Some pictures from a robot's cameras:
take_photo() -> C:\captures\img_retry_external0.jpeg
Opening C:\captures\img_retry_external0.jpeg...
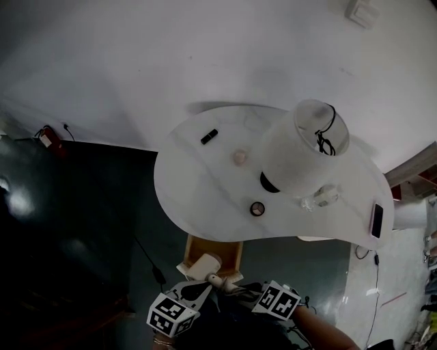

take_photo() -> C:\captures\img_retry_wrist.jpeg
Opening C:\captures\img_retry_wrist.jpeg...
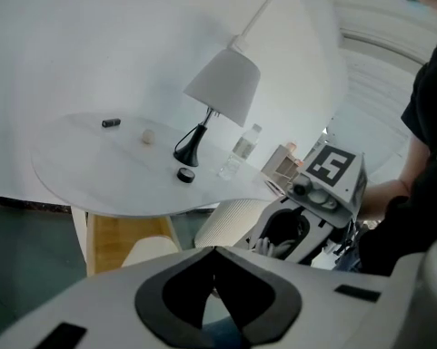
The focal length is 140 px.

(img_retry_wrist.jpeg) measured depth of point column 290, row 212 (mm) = 185
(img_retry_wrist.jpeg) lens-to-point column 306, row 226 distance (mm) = 156
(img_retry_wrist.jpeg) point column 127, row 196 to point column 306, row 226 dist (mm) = 287
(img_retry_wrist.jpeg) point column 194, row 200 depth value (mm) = 318
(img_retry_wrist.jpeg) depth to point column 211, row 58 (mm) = 595
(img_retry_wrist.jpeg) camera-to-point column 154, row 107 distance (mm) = 617
